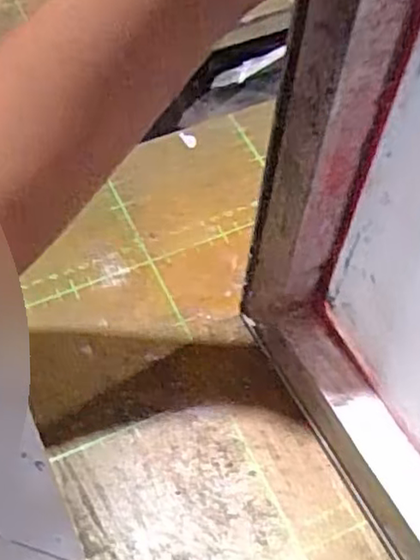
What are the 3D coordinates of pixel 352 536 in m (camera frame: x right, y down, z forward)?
(0.072, 0.129, 0.307)

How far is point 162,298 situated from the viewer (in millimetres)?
395

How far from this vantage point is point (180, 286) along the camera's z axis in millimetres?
402

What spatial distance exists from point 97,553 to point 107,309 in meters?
0.146

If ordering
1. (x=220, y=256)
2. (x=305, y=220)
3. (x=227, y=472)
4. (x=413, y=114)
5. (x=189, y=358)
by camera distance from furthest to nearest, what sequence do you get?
(x=220, y=256)
(x=189, y=358)
(x=227, y=472)
(x=305, y=220)
(x=413, y=114)

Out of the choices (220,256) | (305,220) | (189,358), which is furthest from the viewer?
(220,256)

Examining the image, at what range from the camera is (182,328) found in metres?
0.384

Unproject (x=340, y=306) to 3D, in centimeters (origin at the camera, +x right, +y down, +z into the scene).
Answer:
(6.6, 1.4, 32.2)

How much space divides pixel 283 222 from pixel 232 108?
0.202 metres

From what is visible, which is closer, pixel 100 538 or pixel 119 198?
pixel 100 538

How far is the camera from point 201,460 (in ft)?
1.093

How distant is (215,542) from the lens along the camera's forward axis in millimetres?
308

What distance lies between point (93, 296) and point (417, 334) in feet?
0.651

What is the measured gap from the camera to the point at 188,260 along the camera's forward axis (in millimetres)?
415

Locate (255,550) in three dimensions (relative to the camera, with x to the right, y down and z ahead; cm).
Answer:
(2.3, 13.5, 30.6)

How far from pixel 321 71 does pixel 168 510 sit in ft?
0.705

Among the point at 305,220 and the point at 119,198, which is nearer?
the point at 305,220

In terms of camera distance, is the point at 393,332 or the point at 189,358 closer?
the point at 393,332

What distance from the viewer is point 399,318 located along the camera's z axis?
29.5 centimetres

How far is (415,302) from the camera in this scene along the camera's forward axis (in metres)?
0.288

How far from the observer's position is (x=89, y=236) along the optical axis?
1.386 ft

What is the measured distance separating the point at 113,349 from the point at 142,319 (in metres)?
0.026

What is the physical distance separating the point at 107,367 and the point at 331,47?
0.218 metres
